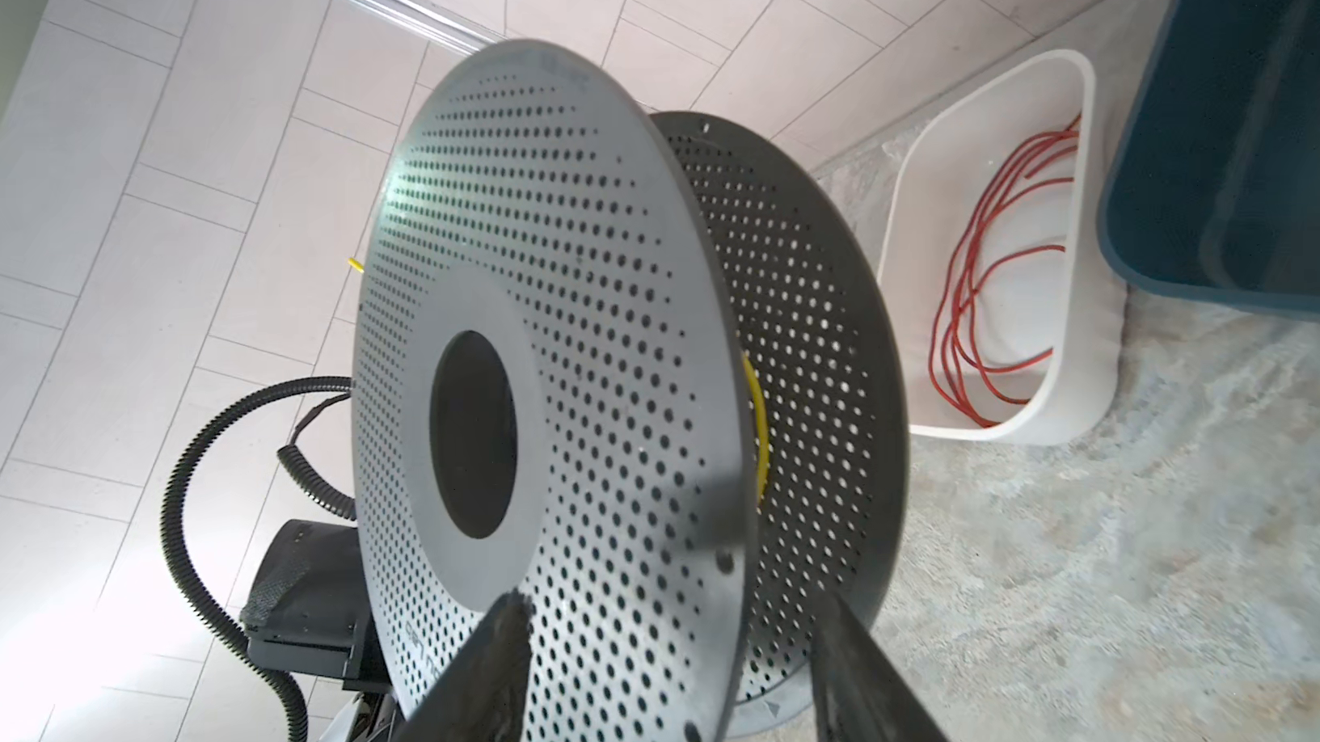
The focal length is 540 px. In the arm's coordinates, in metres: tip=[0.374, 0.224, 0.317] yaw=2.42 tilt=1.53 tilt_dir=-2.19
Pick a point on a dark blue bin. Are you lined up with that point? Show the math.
Dark blue bin: at (1291, 172)
Where the gripper would land if lowered vertically: (661, 625)
Gap right in the picture ≈ 0.131 m
Gap up in the picture ≈ 0.207 m
Picture right, in the arm's axes = (cos(yaw), sin(yaw)) = (cos(2.42), sin(2.42)) = (-0.751, 0.661)
Picture up, in the arm's axes = (-sin(yaw), cos(yaw)) = (-0.661, -0.751)
Move = gap right · picture right + gap up · picture up = 0.131 · (-0.751, 0.661) + 0.207 · (-0.661, -0.751) = (-0.235, -0.069) m
Target = tip + move = (0.374, 0.224) + (-0.235, -0.069) = (0.139, 0.155) m
Distance to move = √((-0.235)² + (-0.069)²) = 0.245 m
Lined up (within 0.02 m)? 0.245 ≥ 0.02, so no
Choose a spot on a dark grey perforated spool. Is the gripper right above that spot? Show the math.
Dark grey perforated spool: at (817, 338)
Where the gripper would land if lowered vertically: (661, 625)
Gap right in the picture ≈ 0.027 m
Gap up in the picture ≈ 0.063 m
Picture right, in the arm's axes = (cos(yaw), sin(yaw)) = (cos(2.42), sin(2.42)) = (-0.751, 0.661)
Picture up, in the arm's axes = (-sin(yaw), cos(yaw)) = (-0.661, -0.751)
Move = gap right · picture right + gap up · picture up = 0.027 · (-0.751, 0.661) + 0.063 · (-0.661, -0.751) = (-0.062, -0.029) m
Target = tip + move = (0.374, 0.224) + (-0.062, -0.029) = (0.312, 0.195) m
Distance to move = √((-0.062)² + (-0.029)²) = 0.068 m
Lined up (within 0.02 m)? 0.068 ≥ 0.02, so no
